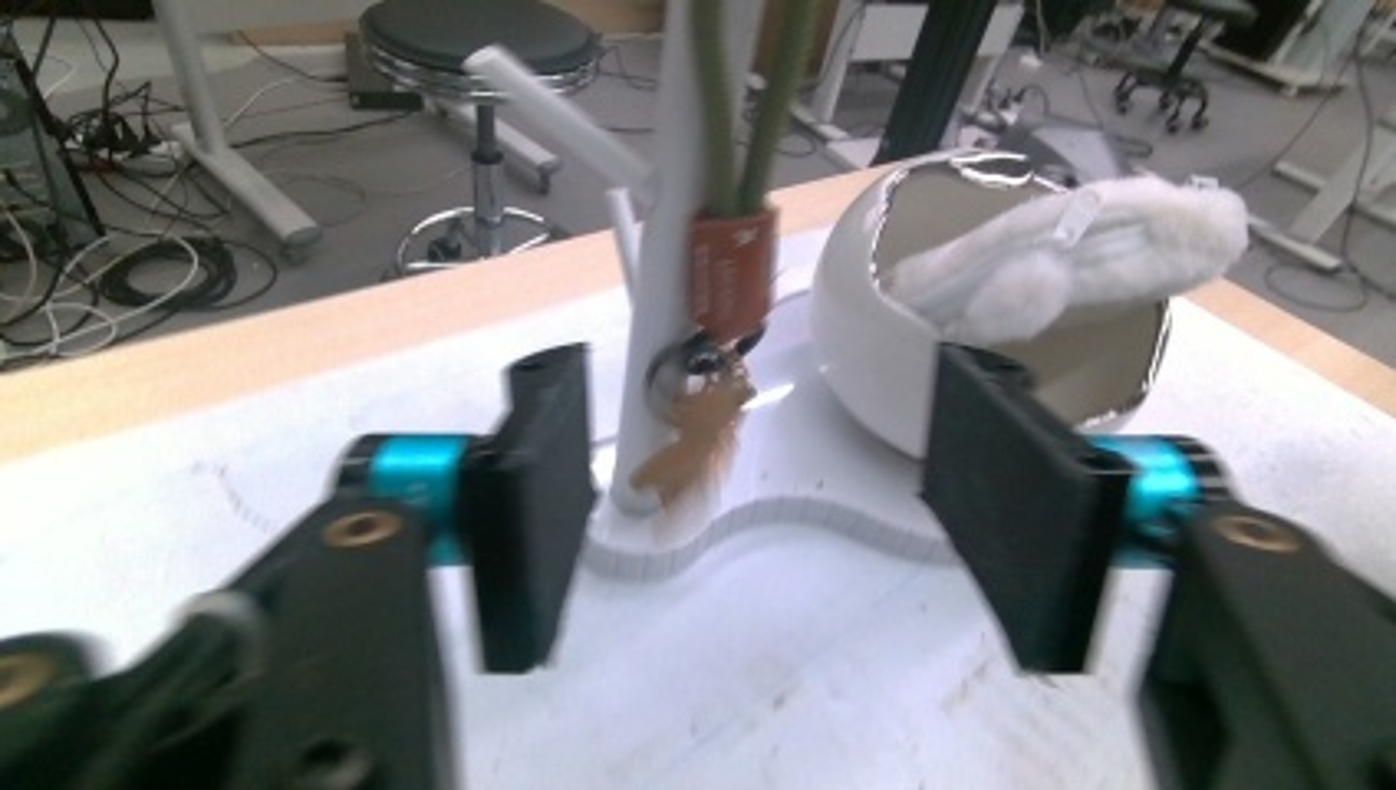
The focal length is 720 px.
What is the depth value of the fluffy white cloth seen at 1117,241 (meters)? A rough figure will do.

Depth: 0.21m.

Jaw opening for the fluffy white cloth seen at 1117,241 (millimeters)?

35mm wide.

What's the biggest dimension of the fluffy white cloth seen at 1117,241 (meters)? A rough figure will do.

Best guess, 0.11m.

